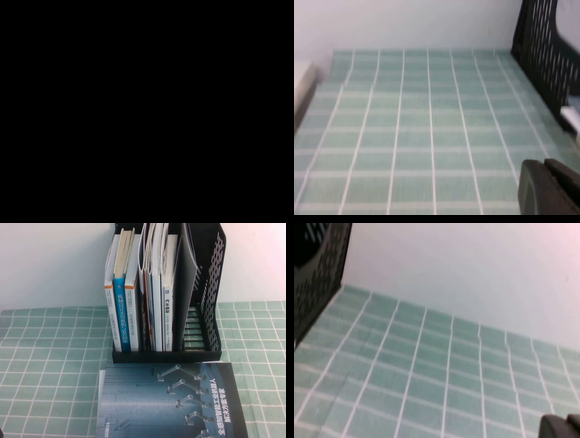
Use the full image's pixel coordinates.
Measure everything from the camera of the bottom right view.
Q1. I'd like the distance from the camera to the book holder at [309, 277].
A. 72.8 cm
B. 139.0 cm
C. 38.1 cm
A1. C

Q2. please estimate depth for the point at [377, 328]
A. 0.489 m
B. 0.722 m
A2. A

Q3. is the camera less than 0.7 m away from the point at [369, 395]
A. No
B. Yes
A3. B

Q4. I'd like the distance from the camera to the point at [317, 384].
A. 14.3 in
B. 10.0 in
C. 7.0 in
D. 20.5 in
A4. A

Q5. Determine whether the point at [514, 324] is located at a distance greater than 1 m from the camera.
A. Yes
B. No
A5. B

